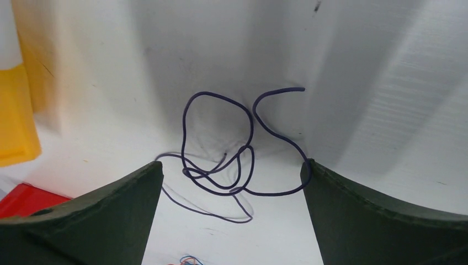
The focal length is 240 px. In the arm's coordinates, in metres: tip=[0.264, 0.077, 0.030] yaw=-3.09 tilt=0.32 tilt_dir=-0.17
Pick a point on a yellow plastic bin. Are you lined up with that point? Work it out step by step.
Yellow plastic bin: at (20, 146)
Spot straight below the gripper: (237, 143)
Error right in the picture ~ -0.160 m
Error up in the picture ~ -0.016 m
Picture right, in the arm's axes = (cos(yaw), sin(yaw)) = (cos(-3.09), sin(-3.09)) = (-0.999, -0.052)
Picture up, in the arm's axes = (-sin(yaw), cos(yaw)) = (0.052, -0.999)
Move = error right * picture right + error up * picture up = -0.160 * (-0.999, -0.052) + (-0.016) * (0.052, -0.999) = (0.159, 0.024) m
New position = tip + move = (0.264, 0.077) + (0.159, 0.024) = (0.423, 0.101) m
Length of the move = sqrt(0.159**2 + 0.024**2) = 0.161 m
Lined up (within 0.02 m)? 0.161 >= 0.02, so no
